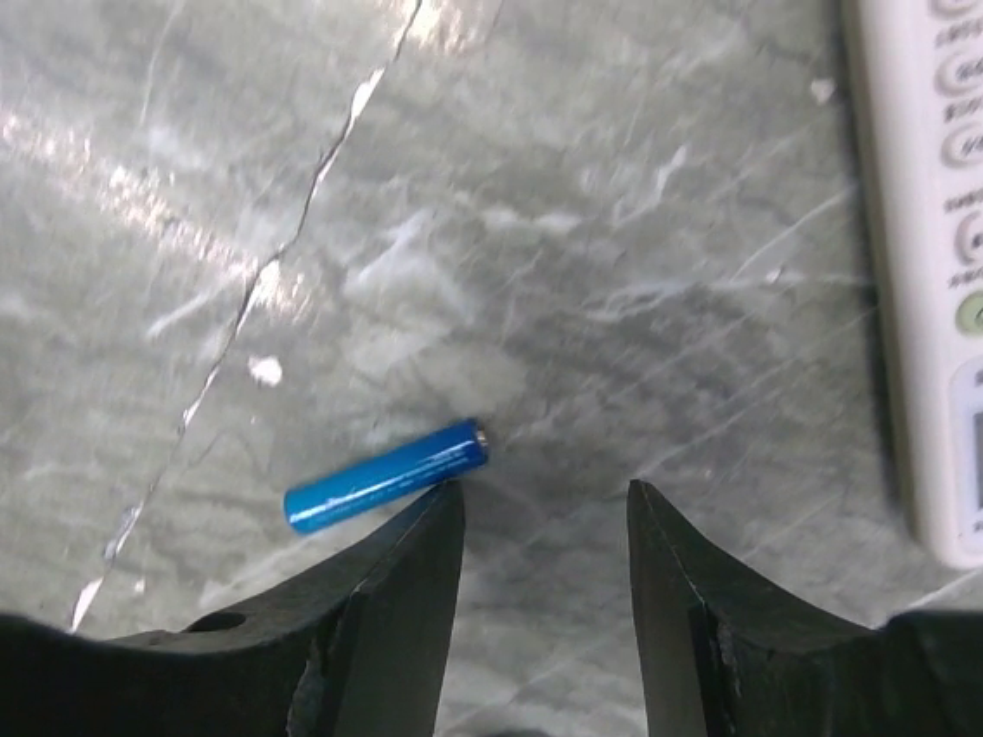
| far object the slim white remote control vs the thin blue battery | The thin blue battery. |
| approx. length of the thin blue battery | 46 mm. |
